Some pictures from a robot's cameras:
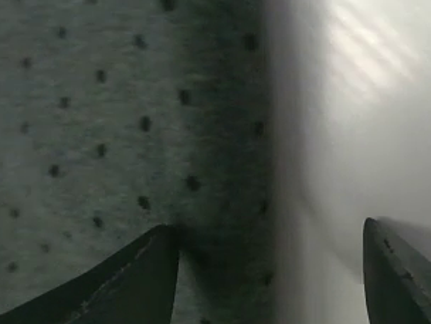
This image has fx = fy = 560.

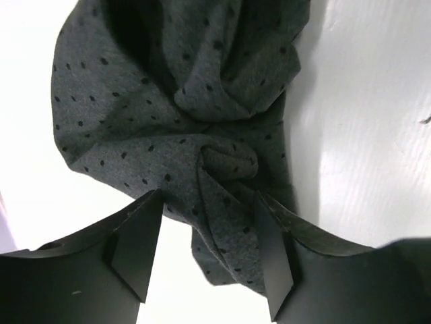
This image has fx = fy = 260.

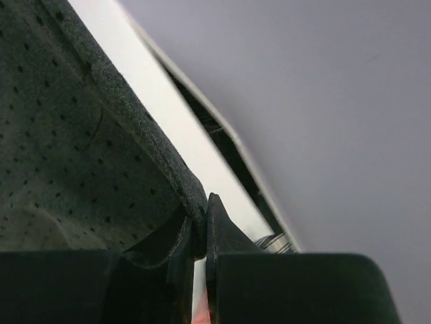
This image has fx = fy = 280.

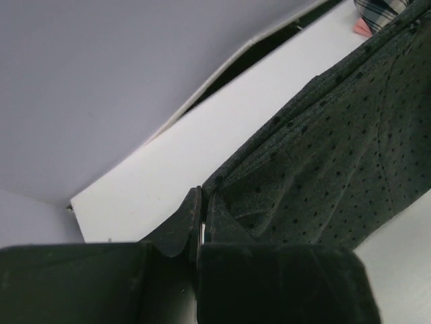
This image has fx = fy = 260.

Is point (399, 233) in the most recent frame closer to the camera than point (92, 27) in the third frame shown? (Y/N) Y
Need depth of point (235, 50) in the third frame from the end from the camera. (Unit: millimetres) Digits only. 152
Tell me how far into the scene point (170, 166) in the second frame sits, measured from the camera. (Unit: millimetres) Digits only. 150
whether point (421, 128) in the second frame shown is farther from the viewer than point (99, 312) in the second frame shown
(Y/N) Y
